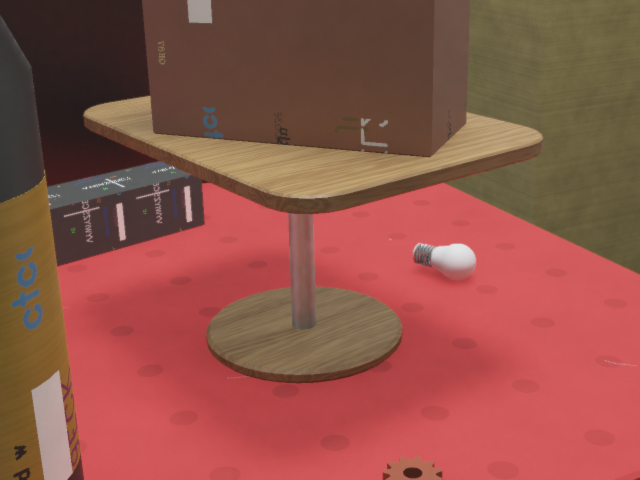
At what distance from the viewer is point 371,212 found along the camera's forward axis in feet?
2.436

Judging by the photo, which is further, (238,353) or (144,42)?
(144,42)

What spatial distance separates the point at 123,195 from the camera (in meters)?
0.672

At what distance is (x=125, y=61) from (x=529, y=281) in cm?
35.3

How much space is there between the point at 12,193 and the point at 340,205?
5.30 inches

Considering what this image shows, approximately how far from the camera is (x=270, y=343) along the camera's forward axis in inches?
20.57

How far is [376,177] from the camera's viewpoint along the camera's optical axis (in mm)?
407

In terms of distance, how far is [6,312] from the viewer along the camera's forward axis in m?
0.314

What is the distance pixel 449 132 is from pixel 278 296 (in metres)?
0.172

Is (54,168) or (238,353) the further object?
(54,168)

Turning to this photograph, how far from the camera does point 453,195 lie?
30.56 inches

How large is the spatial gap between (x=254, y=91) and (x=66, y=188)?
269mm

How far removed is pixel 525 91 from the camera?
2.220 m

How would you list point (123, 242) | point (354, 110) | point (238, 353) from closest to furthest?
point (354, 110)
point (238, 353)
point (123, 242)

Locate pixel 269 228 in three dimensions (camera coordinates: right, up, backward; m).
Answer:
(-0.037, 0.008, -0.714)

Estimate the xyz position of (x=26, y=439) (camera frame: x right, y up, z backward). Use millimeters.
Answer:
(-100, -68, -331)

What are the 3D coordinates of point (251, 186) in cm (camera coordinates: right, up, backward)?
(-2.8, 2.2, -40.3)

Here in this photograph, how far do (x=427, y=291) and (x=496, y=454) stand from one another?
180 millimetres

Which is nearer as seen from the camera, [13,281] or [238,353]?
[13,281]

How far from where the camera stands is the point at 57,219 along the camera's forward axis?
644 mm

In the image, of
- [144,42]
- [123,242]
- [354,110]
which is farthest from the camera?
[144,42]

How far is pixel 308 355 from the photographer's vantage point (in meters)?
0.508

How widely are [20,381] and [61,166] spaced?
0.471m
